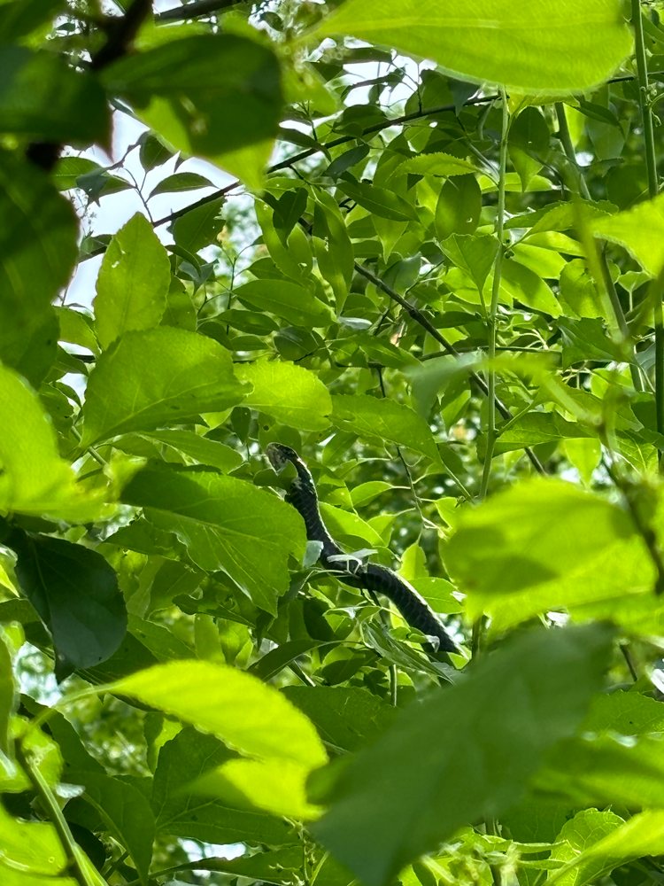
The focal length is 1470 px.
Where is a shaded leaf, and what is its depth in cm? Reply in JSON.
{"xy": [225, 525], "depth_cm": 77.1}
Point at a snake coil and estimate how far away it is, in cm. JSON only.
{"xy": [336, 555], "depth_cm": 126.3}
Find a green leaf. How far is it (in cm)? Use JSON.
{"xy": [230, 709], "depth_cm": 58.7}
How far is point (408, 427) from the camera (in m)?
1.000
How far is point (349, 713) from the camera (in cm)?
81.7
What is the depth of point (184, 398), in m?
0.726
